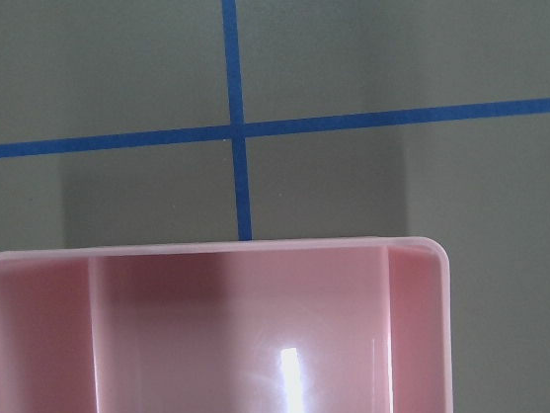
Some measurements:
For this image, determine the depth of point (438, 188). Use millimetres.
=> 333 millimeters
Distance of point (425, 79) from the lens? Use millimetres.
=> 331 millimeters
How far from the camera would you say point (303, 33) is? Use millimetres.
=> 334 millimeters
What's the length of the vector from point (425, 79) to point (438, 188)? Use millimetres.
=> 79 millimeters
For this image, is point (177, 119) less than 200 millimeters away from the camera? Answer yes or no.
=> No
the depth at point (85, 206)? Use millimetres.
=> 348 millimeters
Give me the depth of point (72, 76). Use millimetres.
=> 344 millimeters
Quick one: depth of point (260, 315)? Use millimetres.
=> 341 millimeters
